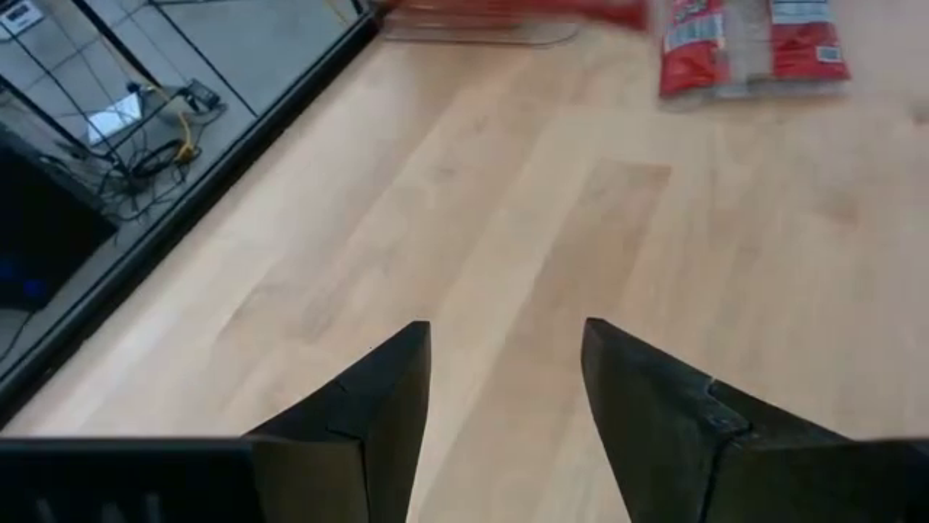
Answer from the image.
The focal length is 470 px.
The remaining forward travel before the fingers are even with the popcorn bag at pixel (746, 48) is twenty-four centimetres.
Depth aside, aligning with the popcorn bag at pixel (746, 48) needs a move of seventeen centimetres right and eight centimetres up.
